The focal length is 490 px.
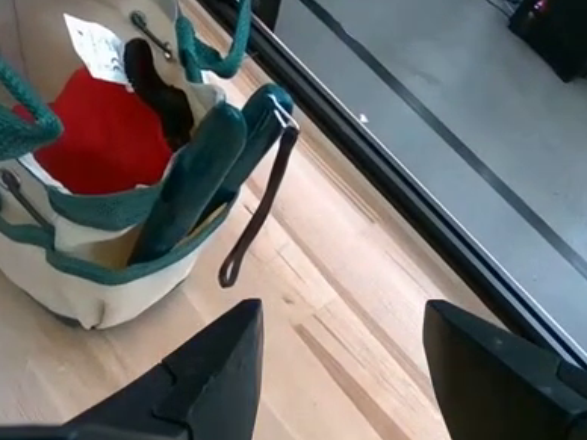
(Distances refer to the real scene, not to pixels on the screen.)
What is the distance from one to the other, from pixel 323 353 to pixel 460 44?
2.386 meters

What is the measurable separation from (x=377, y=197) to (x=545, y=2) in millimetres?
2542

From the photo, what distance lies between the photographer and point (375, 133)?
6.006ft

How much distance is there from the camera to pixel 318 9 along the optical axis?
7.089 feet

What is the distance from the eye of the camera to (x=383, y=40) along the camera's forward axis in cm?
218.4

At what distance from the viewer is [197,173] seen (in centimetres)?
18.2

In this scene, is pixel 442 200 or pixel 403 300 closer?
pixel 403 300

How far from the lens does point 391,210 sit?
401 millimetres

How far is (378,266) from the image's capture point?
14.37 inches

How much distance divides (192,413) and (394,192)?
356 millimetres

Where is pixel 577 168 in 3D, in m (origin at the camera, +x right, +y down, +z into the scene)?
(1.230, -0.223, 2.091)

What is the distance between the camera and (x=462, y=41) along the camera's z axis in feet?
7.797

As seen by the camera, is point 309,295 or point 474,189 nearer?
point 309,295

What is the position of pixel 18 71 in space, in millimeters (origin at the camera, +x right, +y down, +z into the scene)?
(-169, -91, 307)

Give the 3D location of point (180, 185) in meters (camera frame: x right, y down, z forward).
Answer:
(-0.042, -0.013, 0.186)

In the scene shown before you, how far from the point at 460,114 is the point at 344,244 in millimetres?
1869

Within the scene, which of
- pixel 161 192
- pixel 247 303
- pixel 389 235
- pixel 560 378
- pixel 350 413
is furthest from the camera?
pixel 389 235

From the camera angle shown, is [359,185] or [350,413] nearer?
[350,413]

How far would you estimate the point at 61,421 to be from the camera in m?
0.250

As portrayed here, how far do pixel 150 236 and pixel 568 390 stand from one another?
0.167 m

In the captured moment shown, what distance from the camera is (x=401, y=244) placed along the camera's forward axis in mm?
384

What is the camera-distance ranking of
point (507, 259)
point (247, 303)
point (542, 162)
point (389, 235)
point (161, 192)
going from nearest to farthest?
point (247, 303), point (161, 192), point (389, 235), point (507, 259), point (542, 162)

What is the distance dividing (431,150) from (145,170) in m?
1.755
